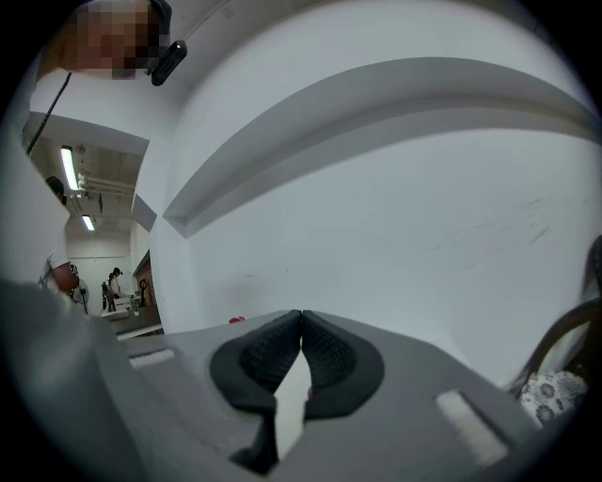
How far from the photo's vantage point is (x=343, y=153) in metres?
0.388

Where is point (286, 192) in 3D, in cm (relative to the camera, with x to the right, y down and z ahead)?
(-5.4, -15.9, 46.8)

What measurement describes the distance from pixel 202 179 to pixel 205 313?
2.425 feet

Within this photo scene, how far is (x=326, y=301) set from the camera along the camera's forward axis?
1.300 feet

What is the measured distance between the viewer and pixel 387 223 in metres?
0.336

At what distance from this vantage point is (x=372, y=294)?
34.5 centimetres

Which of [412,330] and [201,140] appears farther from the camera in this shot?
[201,140]

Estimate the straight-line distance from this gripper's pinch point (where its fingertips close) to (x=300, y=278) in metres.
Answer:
0.335

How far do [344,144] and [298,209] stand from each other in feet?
0.835

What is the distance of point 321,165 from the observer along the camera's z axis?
0.418 metres

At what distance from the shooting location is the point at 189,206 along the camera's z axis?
71.1 centimetres

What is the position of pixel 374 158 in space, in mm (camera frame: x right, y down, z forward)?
(208, -231, 350)

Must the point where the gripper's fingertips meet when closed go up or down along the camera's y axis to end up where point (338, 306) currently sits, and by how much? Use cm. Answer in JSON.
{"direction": "down", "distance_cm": 14.1}

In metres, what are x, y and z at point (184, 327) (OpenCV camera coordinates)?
(-0.725, 0.543, 0.643)

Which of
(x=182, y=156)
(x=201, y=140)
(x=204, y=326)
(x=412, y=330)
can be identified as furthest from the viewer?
(x=204, y=326)

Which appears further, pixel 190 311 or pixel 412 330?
pixel 190 311

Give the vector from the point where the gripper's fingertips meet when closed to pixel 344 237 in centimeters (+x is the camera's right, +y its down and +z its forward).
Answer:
(12.4, -5.7, 27.6)

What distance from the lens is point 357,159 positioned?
0.370 m

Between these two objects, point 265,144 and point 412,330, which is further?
point 265,144

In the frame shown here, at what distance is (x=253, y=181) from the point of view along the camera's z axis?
537mm

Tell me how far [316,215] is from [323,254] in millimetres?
119

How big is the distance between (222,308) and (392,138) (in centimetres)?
96.1

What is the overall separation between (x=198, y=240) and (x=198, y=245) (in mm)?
30

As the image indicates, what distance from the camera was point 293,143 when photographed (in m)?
0.462

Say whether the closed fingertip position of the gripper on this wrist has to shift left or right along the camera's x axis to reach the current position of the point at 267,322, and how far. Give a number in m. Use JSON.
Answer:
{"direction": "left", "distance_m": 0.018}

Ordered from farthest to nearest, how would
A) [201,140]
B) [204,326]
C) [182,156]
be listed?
[204,326]
[182,156]
[201,140]

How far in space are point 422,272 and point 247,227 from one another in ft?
1.940
